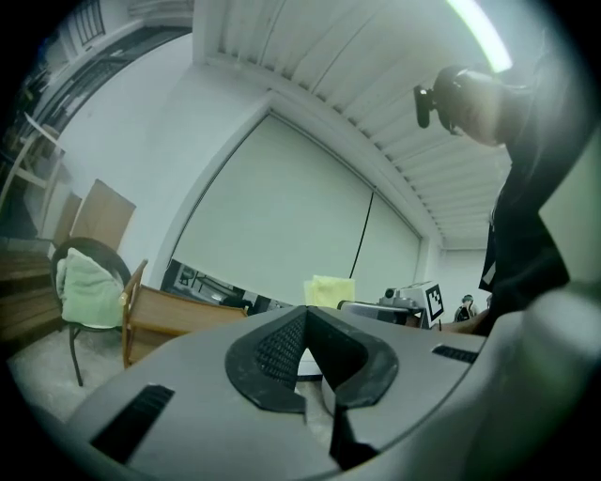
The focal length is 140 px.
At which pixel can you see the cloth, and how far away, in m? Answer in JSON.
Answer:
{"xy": [330, 291], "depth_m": 0.185}

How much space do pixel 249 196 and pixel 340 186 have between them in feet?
3.355

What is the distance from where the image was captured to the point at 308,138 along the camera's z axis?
1.456m

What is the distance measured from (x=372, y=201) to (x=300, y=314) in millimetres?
2014

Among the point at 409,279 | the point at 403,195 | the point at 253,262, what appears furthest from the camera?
the point at 409,279

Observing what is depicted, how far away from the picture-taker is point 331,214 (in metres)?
1.489

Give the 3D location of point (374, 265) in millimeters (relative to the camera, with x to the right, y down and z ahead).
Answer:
(916, 366, 1718)

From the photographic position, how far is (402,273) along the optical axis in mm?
2005

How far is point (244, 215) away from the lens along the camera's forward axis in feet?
3.730

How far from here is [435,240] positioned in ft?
7.598

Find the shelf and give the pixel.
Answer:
[178, 315]

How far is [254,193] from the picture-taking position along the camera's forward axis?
1.185m

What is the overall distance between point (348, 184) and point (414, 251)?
1840 millimetres

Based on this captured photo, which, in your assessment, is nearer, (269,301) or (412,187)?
(269,301)

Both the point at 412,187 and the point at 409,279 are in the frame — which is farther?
the point at 409,279

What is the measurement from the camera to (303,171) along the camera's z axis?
1.398 m

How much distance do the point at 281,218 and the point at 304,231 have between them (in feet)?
0.843

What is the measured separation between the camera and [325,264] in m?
1.416

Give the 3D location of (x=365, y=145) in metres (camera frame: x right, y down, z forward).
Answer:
(0.754, -1.127, 1.470)
